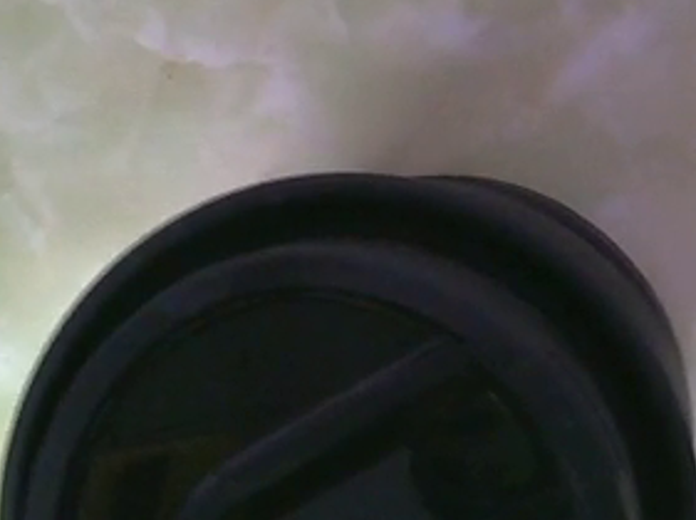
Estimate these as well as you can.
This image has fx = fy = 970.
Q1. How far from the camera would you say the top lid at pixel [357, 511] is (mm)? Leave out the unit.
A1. 118

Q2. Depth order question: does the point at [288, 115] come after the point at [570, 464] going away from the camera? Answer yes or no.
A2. yes

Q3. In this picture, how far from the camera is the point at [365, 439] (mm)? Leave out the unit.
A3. 118

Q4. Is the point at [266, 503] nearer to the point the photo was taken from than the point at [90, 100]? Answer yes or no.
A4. yes

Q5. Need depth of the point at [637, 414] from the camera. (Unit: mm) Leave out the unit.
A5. 118

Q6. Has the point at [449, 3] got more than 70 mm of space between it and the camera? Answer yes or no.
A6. yes

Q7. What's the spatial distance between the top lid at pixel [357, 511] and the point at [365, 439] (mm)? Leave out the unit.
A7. 9

